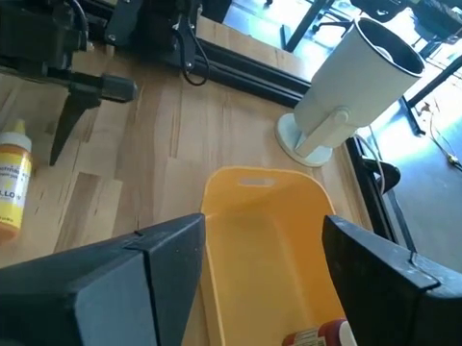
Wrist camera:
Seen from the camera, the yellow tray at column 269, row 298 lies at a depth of 330 mm.
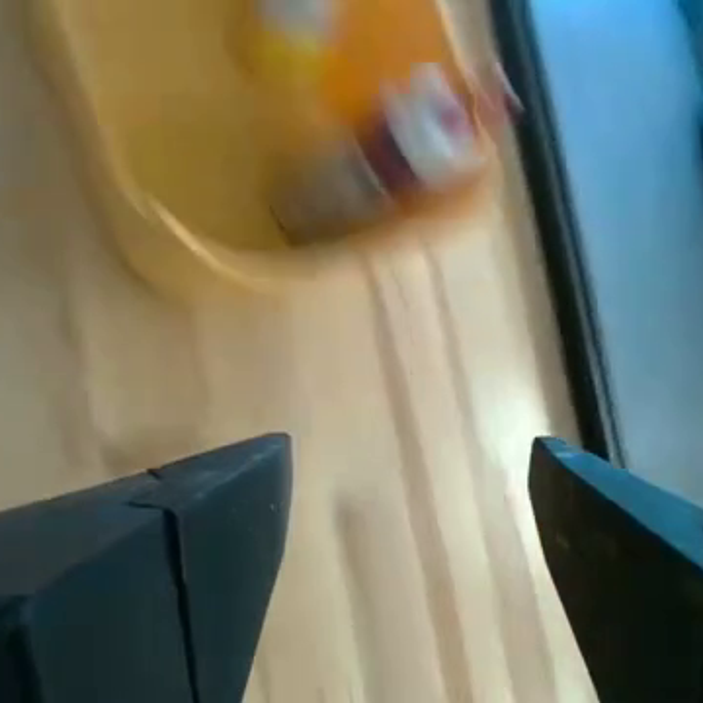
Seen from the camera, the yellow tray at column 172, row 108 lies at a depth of 262 mm.
